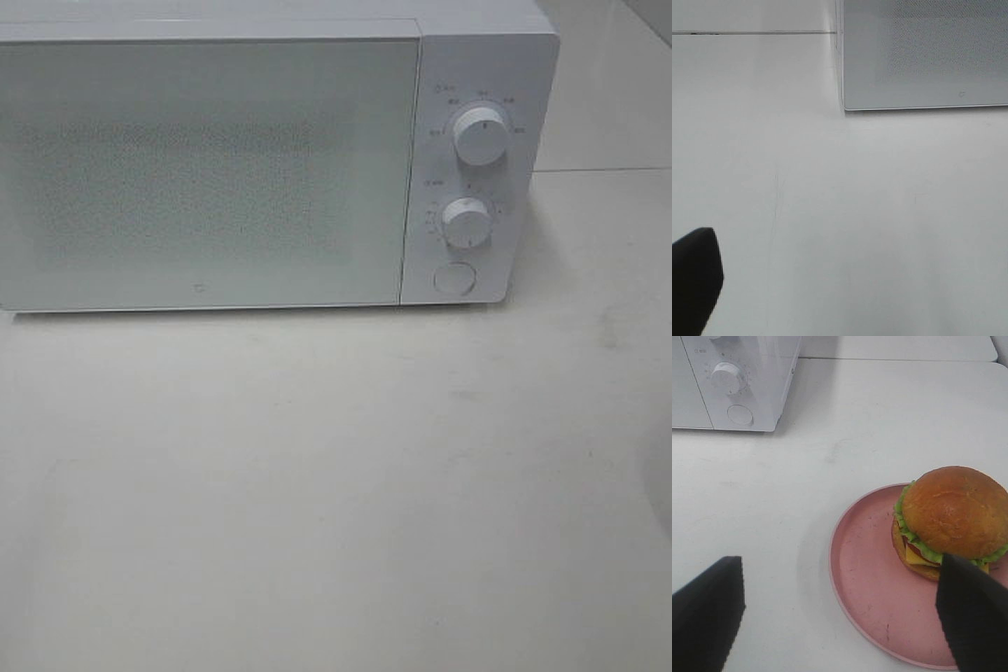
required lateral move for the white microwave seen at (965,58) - Right
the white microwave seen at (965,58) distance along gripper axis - 40.6cm
